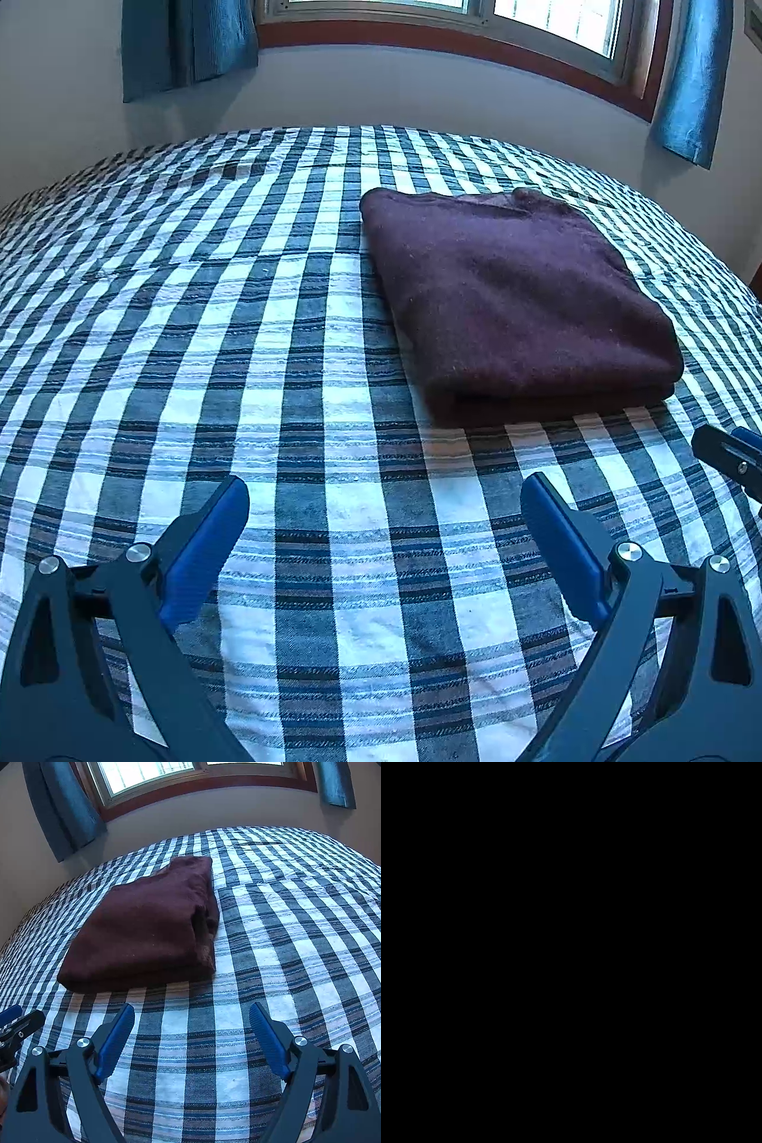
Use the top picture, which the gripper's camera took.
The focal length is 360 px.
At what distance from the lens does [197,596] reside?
0.219 feet

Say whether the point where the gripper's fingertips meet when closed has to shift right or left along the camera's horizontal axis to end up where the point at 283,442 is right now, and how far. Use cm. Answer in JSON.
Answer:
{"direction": "left", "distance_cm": 4.6}

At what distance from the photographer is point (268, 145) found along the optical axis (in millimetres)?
453

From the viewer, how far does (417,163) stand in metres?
0.444

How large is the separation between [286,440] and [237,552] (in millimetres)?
57

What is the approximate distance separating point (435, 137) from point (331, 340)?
1.846 feet

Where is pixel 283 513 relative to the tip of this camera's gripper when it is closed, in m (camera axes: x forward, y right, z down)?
(0.007, -0.041, 0.019)

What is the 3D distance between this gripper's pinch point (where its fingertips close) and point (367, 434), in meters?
0.038

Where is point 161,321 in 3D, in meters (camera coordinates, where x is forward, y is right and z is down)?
(0.211, -0.149, -0.040)

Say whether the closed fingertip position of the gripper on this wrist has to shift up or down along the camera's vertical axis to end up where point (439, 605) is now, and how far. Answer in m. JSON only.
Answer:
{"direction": "down", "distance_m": 0.049}

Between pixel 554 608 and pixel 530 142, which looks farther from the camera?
pixel 530 142

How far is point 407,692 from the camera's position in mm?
92

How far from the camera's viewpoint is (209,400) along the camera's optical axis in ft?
0.565

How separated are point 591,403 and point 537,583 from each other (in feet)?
0.353

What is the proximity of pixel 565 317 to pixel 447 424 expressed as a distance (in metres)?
0.095

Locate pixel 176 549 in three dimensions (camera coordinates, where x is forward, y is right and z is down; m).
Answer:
(0.069, -0.049, 0.040)

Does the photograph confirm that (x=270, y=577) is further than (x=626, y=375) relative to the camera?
No

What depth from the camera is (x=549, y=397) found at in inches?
6.80

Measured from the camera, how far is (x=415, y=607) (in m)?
0.115

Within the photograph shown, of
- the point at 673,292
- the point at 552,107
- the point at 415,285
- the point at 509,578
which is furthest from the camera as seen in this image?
the point at 552,107

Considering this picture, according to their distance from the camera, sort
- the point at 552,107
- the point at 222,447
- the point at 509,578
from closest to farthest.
the point at 509,578 < the point at 222,447 < the point at 552,107

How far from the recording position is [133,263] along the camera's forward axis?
0.861 ft

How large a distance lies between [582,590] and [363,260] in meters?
0.258

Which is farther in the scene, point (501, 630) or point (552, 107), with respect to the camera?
point (552, 107)

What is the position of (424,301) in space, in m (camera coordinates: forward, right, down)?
(0.175, 0.022, -0.040)

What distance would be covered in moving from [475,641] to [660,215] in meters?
0.870

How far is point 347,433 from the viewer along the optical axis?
0.546 feet
